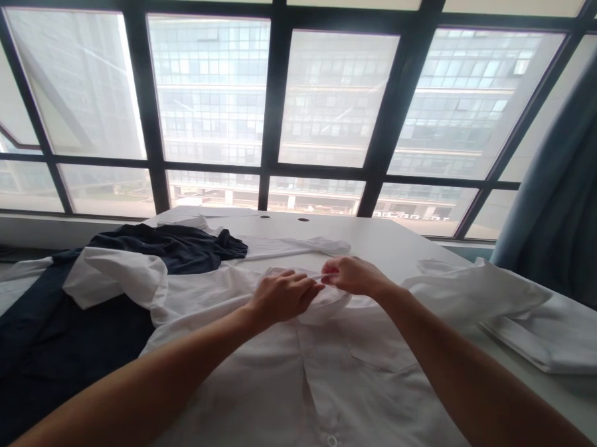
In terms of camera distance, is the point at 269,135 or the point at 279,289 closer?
the point at 279,289

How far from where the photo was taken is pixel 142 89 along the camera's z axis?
118.7 cm

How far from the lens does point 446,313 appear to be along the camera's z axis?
45.2cm

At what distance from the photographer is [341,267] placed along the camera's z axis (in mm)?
384

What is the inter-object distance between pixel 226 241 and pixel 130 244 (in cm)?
27.6

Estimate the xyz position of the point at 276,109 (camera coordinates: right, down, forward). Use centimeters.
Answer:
(-14.4, -98.9, 135.3)

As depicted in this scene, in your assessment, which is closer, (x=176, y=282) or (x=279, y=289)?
(x=279, y=289)

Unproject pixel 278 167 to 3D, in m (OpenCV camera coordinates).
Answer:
(-0.150, -0.535, 1.509)

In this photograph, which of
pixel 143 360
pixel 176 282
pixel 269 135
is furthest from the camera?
pixel 269 135

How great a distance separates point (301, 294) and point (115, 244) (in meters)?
0.585

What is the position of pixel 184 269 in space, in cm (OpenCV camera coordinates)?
(-29.4, 15.6, 51.4)

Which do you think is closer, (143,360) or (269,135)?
(143,360)

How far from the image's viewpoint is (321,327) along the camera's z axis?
377 mm

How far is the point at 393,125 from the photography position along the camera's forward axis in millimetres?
1478

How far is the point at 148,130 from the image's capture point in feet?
4.320

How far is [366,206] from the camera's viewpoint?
1.742 m

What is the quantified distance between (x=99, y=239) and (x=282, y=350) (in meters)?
0.681

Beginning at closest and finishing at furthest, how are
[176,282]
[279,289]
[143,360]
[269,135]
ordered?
[143,360], [279,289], [176,282], [269,135]

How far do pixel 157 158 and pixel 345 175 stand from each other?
138.0 cm

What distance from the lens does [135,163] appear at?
55.70 inches

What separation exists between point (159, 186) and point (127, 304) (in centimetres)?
155.7

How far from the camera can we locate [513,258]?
5.953ft

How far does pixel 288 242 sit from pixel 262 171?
100.5 centimetres
